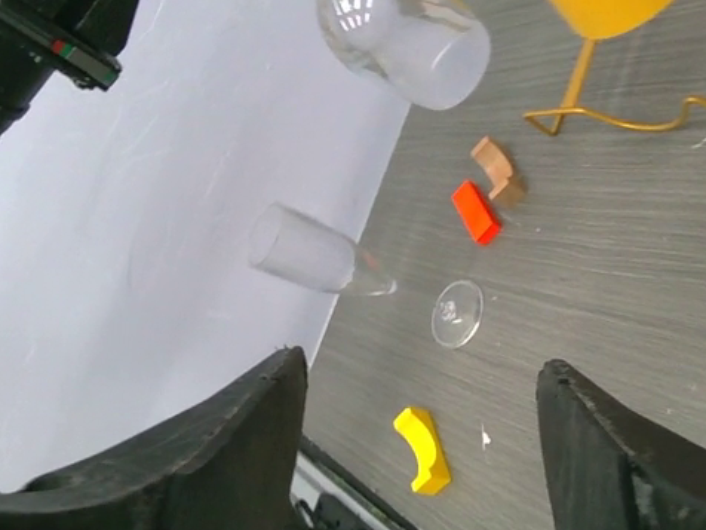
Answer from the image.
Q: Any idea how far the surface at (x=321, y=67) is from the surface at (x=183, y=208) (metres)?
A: 0.253 m
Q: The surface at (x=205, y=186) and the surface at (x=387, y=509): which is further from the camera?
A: The surface at (x=205, y=186)
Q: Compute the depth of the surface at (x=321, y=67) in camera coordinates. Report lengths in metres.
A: 0.850 m
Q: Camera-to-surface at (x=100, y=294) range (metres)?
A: 0.759 m
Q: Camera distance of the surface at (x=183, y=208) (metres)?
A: 0.790 m
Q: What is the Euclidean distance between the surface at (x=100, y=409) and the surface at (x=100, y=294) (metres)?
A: 0.135 m
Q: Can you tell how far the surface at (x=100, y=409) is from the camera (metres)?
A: 0.775 m
